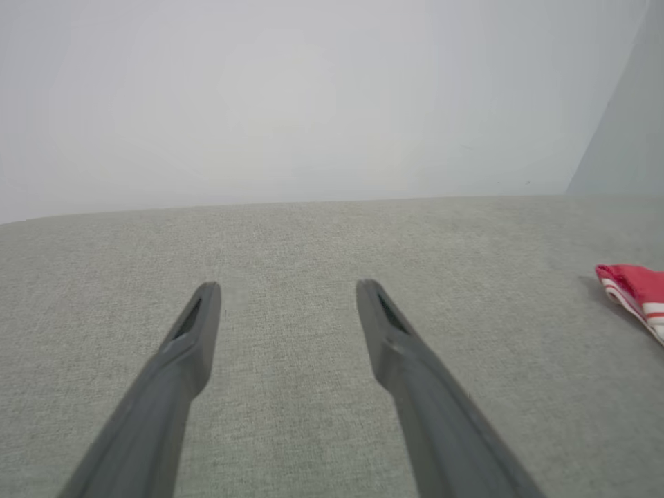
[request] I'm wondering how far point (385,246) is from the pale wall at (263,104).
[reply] Going straight from the pale wall at (263,104) to point (385,246) covers 31.1cm.
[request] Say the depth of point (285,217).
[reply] Measured from the camera, point (285,217) is 38.1cm away.
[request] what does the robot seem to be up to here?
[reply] it may be about to pick up or fold the red and white cloth, but it isn't touching anything yet.
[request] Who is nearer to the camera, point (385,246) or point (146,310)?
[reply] Of point (385,246) and point (146,310), the lower depth value goes to point (146,310).
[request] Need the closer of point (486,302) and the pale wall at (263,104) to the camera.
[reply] Comparing point (486,302) with the pale wall at (263,104), the nearer to the camera is point (486,302).
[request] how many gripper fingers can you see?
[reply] there are two gripper fingers in view.
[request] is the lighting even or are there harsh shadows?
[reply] soft and fairly even
